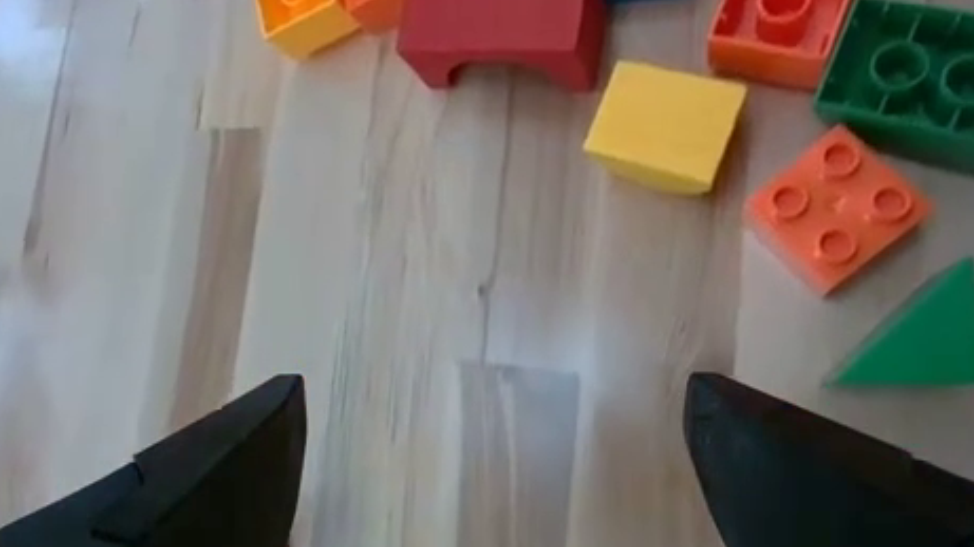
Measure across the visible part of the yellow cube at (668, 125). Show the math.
True span ≈ 3.7 cm
Edge pixels: (602, 101), (725, 146)
Span in the image = √((725 - 602)² + (146 - 101)²) = 131 px
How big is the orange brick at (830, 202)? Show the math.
True span ≈ 3.1 cm
Edge pixels: (797, 163), (876, 257)
Span in the image = √((876 - 797)² + (257 - 163)²) = 123 px
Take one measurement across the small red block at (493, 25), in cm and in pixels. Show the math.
True span ≈ 6.5 cm
Edge pixels: (402, 25), (605, 25)
Span in the image = 605 - 402 = 203 px
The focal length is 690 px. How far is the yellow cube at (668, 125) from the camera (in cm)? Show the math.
Distance = focal length · true span / span in the image = 690 · 3.7 / 131 = 19.5 cm
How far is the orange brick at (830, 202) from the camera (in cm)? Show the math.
Distance = focal length · true span / span in the image = 690 · 3.1 / 123 = 17.4 cm
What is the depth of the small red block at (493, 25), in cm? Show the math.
Distance = focal length · true span / span in the image = 690 · 6.5 / 203 = 22.1 cm
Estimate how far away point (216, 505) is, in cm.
7.3
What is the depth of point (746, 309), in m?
0.197
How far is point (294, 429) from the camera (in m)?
0.098
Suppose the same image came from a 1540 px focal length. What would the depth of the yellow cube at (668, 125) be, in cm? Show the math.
Distance = focal length · true span / span in the image = 1540 · 3.7 / 131 = 43.5 cm
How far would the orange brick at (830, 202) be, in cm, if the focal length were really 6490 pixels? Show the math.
Distance = focal length · true span / span in the image = 6490 · 3.1 / 123 = 163.6 cm
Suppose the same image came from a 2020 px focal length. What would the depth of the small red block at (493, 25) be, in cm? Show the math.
Distance = focal length · true span / span in the image = 2020 · 6.5 / 203 = 64.7 cm
